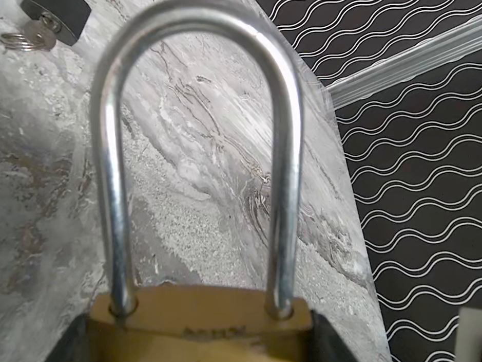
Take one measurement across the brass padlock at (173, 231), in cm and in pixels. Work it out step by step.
Real size ≈ 4.7 cm
Endpoints: (103, 231), (296, 231)
Apparent size = 296 - 103 = 193 px
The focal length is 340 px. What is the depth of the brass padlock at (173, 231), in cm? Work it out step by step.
Depth = focal length · real size / apparent size = 340 · 4.7 / 193 = 8.3 cm
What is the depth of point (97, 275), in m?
0.17
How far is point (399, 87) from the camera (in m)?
0.68
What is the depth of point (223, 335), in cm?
8.0
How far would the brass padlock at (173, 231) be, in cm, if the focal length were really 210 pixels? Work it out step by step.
Depth = focal length · real size / apparent size = 210 · 4.7 / 193 = 5.1 cm
